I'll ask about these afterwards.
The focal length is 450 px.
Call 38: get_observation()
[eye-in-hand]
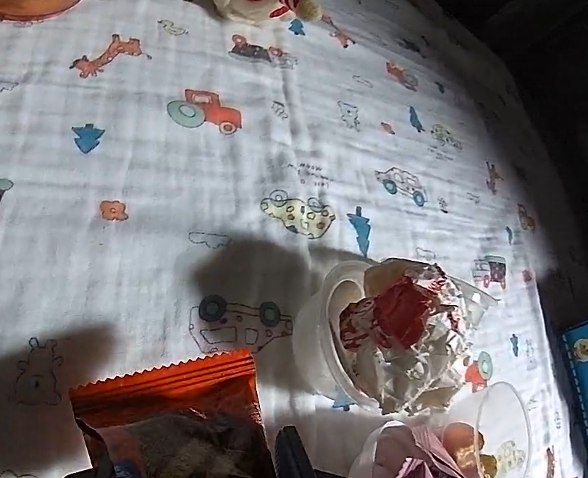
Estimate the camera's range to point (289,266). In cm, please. 22.5
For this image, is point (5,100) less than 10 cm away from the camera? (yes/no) no
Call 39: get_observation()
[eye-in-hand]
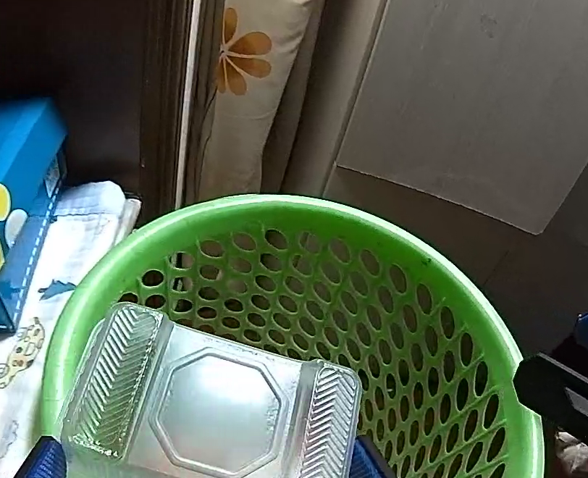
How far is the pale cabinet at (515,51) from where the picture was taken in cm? 46.6
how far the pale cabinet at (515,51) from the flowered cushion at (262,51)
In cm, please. 32.5
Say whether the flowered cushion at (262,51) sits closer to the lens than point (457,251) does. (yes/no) yes
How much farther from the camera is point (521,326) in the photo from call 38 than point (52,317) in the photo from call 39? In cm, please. 11.7
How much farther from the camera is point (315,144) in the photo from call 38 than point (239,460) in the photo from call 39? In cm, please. 18.2
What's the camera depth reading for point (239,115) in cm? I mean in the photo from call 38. 25.6
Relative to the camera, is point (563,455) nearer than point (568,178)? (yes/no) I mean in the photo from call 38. yes
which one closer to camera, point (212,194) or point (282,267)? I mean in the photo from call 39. point (282,267)
